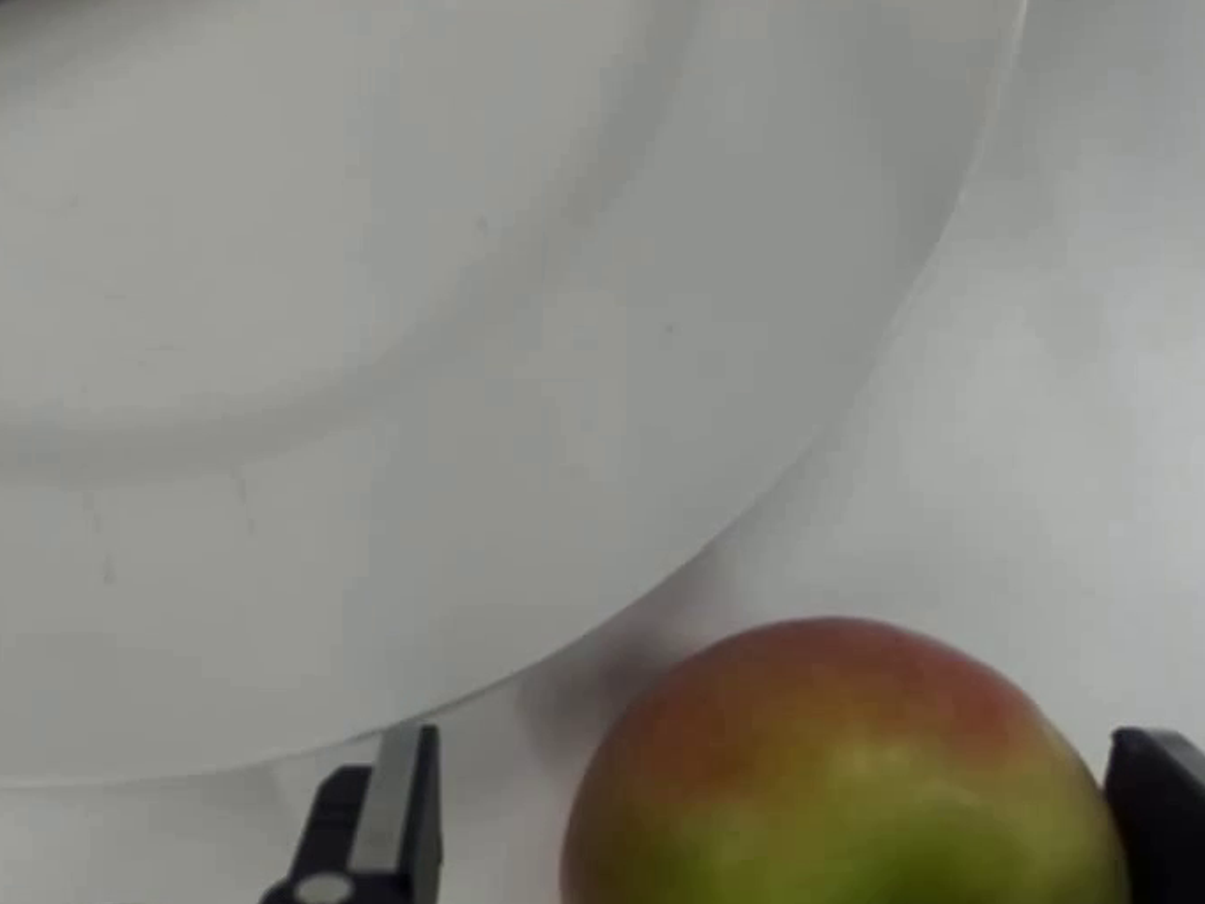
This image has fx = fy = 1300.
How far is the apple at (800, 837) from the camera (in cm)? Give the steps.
Real size ≈ 6.6 cm
Edges: (565, 837), (1119, 837)
Size in the image = 1119 − 565 = 554 px
Distance = focal length × real size / size in the image = 1300 × 6.6 / 554 = 15.5 cm
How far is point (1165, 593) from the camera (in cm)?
21.1
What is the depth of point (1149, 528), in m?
0.210
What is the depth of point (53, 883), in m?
0.194
